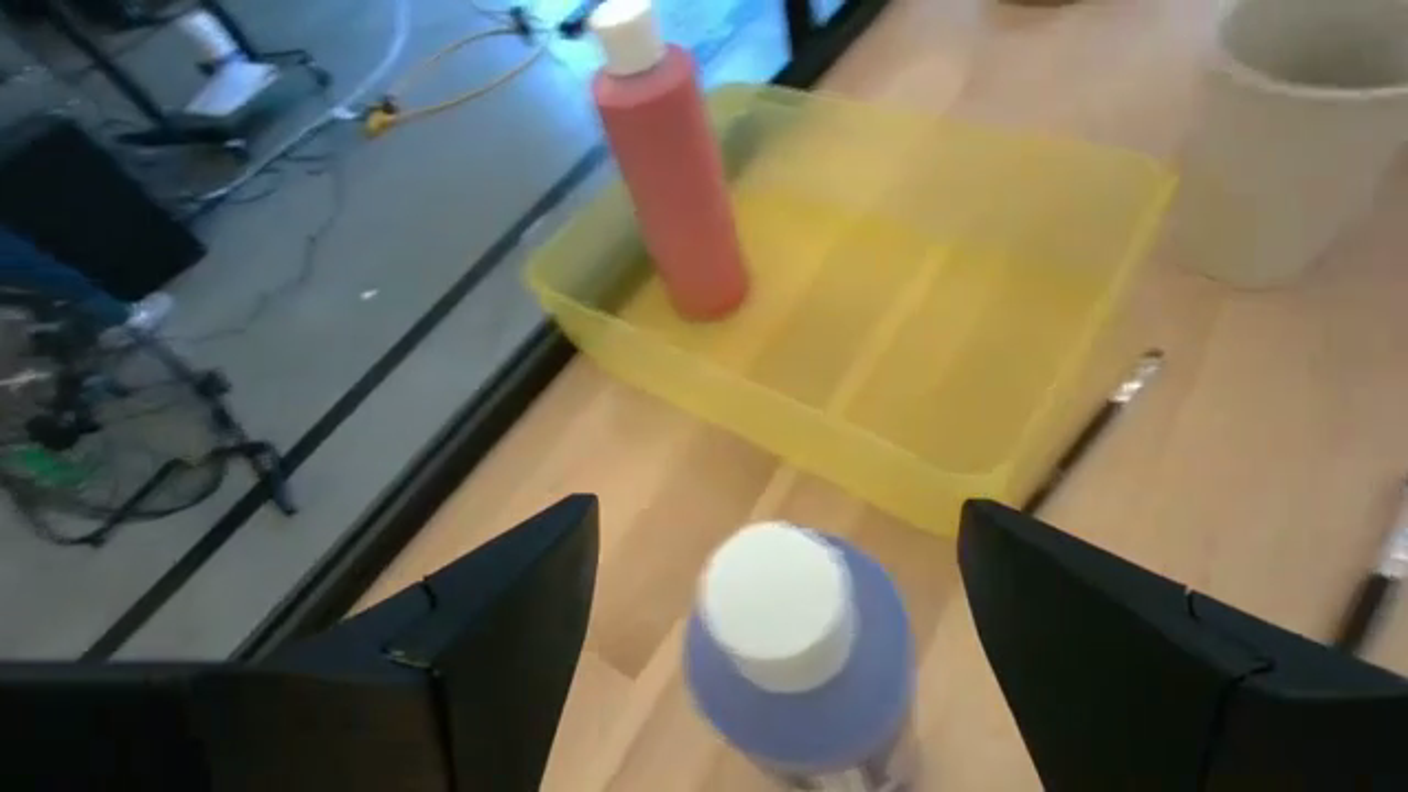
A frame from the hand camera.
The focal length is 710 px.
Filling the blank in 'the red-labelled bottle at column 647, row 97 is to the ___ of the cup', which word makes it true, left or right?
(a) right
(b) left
b
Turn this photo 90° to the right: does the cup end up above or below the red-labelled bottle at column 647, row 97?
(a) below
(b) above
a
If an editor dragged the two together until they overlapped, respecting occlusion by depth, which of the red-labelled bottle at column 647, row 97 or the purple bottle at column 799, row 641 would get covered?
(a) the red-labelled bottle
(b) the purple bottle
a
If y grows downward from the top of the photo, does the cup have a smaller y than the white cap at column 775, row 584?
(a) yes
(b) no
a
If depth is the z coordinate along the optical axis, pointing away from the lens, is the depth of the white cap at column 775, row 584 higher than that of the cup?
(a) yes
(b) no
b
